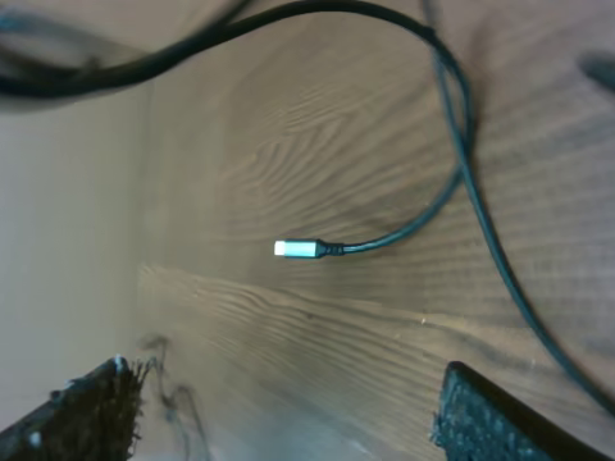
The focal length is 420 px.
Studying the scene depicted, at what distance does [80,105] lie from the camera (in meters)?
0.721

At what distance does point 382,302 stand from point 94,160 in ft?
2.239

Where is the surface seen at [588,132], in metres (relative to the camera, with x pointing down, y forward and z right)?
(-0.037, 0.157, 0.105)

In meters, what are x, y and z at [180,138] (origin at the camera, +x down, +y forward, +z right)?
(-0.134, 0.601, -0.186)

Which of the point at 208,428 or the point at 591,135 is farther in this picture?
the point at 208,428

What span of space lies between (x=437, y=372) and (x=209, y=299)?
297mm

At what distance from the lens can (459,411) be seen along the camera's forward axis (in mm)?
86

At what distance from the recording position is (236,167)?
1.385 feet

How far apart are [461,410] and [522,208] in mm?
117

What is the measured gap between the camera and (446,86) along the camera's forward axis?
0.701 feet

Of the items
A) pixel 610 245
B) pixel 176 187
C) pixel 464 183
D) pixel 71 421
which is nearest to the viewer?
pixel 71 421

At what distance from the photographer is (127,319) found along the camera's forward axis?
2.487 ft

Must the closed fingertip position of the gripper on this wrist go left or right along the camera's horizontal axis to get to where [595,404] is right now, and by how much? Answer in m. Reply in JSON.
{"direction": "right", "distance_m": 0.103}

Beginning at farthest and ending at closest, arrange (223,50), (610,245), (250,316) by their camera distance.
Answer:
(223,50) > (250,316) > (610,245)

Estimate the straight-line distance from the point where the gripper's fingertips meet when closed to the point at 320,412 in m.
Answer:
0.195

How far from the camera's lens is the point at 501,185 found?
0.604ft

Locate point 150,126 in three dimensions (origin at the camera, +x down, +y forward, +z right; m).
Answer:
(-0.197, 0.772, -0.296)

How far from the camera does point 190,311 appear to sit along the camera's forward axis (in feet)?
1.609

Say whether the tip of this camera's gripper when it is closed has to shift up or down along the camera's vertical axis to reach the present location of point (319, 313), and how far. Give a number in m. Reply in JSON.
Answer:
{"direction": "down", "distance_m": 0.022}

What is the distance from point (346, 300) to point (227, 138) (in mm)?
262

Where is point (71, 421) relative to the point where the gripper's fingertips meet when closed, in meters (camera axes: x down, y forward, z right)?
(-0.004, -0.031, -0.034)

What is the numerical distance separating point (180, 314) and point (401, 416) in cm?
37.0

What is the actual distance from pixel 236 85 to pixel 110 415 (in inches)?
16.41

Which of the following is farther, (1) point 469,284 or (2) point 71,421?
(1) point 469,284

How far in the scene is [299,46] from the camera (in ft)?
1.125

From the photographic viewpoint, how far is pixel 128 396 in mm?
85
